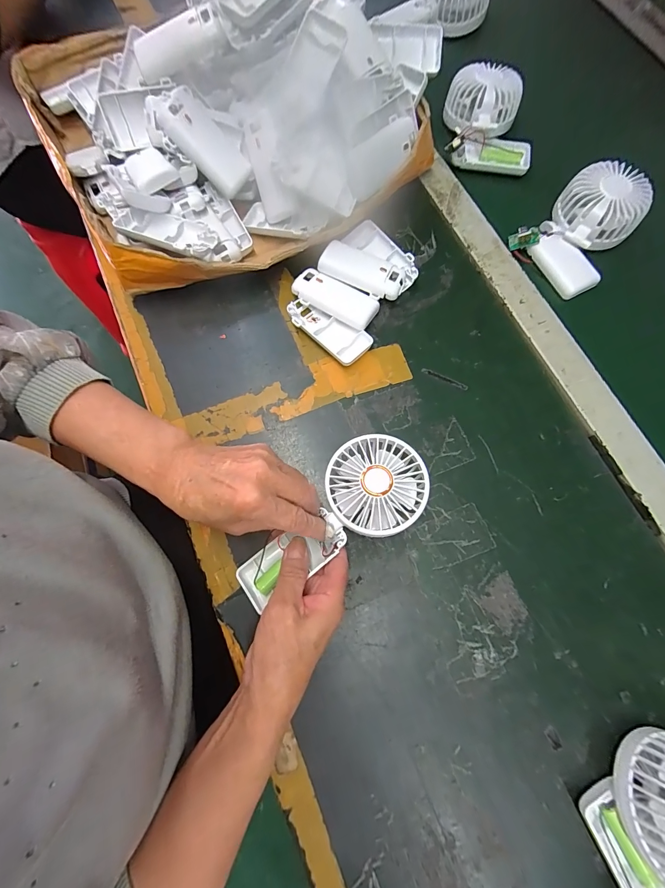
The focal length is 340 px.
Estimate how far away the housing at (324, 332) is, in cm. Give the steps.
Opposite edges: (294, 300), (362, 355)
True span: about 9.5 cm
Apparent span = sqrt((362 - 294)^2 + (355 - 300)^2) = 87 px
Depth = focal length * true span / apparent span = 340 * 9.5 / 87 = 37.1 cm
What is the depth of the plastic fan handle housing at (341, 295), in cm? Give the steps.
Opposite edges: (296, 277), (373, 318)
True span: about 9.6 cm
Apparent span = sqrt((373 - 296)^2 + (318 - 277)^2) = 87 px
Depth = focal length * true span / apparent span = 340 * 9.6 / 87 = 37.5 cm
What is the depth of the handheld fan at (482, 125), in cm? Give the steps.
Opposite edges: (486, 62), (486, 173)
True span: about 13.6 cm
Apparent span = 173 - 62 = 111 px
Depth = focal length * true span / apparent span = 340 * 13.6 / 111 = 41.7 cm
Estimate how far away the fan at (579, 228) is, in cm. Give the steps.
Opposite edges: (642, 172), (541, 273)
True span: about 15.8 cm
Apparent span = sqrt((642 - 541)^2 + (273 - 172)^2) = 143 px
Depth = focal length * true span / apparent span = 340 * 15.8 / 143 = 37.6 cm
